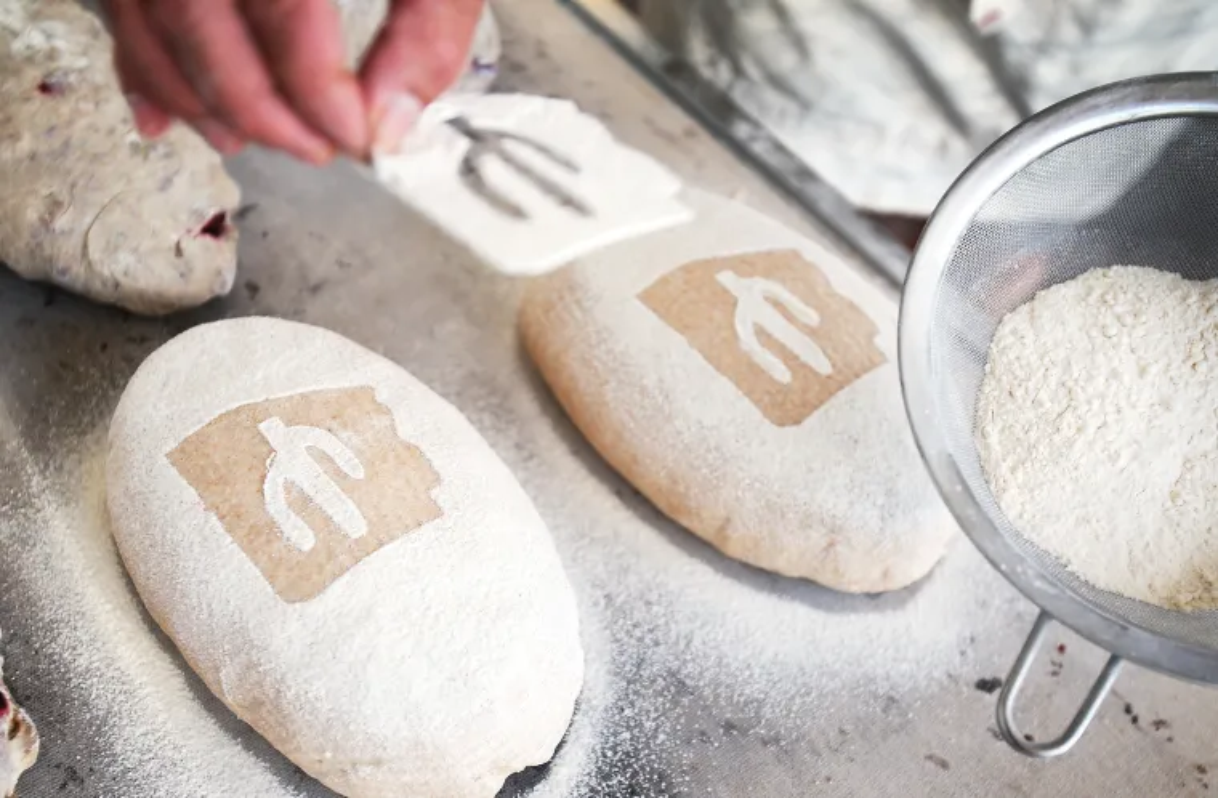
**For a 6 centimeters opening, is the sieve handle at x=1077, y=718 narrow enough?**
yes

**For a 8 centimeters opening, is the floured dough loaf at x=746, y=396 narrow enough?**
no

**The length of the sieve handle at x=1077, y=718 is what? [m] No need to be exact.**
roughly 0.05 meters

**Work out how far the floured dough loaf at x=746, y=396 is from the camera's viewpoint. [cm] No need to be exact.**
roughly 73 centimeters

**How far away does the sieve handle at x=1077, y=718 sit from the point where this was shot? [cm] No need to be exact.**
roughly 63 centimeters

